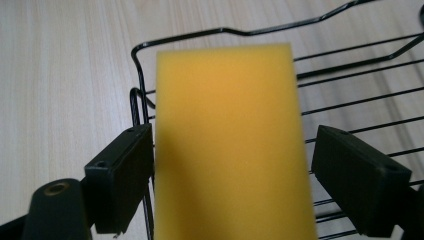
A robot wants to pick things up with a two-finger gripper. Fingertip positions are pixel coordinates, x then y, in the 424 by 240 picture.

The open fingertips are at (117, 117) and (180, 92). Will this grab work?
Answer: Yes

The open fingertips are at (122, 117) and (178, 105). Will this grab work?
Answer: Yes

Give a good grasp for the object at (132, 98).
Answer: [[117, 98], [176, 84]]

